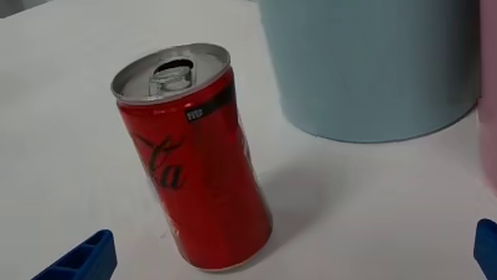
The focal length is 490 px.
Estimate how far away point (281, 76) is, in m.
0.333
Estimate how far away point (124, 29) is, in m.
0.591
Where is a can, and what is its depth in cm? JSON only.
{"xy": [185, 118], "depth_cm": 19.4}
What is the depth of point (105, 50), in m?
0.538
